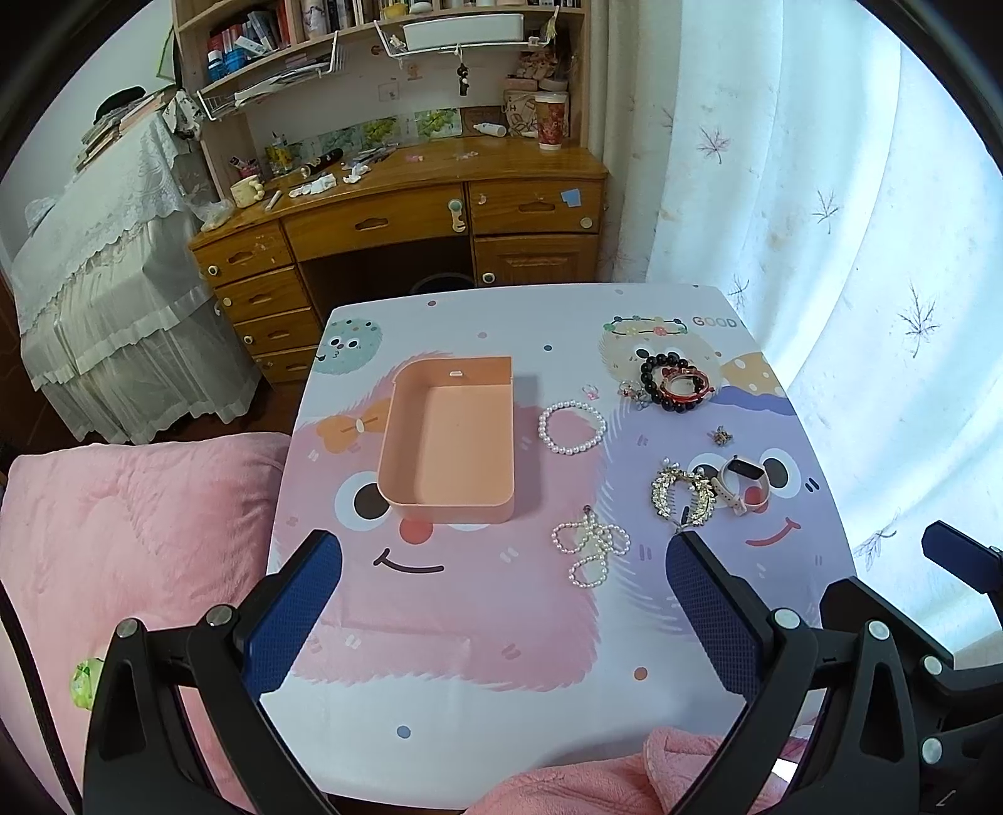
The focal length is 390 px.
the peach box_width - 0.14 metres
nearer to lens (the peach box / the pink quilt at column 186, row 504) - The peach box
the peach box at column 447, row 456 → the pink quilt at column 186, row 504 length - 0.52 metres
